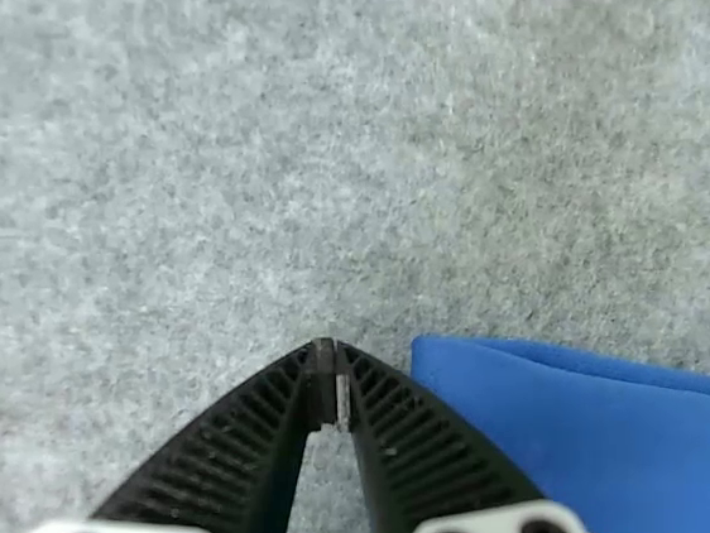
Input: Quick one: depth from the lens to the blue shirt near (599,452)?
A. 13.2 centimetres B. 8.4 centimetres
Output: A
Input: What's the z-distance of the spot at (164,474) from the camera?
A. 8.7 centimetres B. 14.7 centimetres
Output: A
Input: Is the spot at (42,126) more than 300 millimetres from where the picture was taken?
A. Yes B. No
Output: B
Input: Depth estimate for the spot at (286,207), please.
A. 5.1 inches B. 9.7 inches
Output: A
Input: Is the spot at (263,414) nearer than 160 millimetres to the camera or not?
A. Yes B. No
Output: A
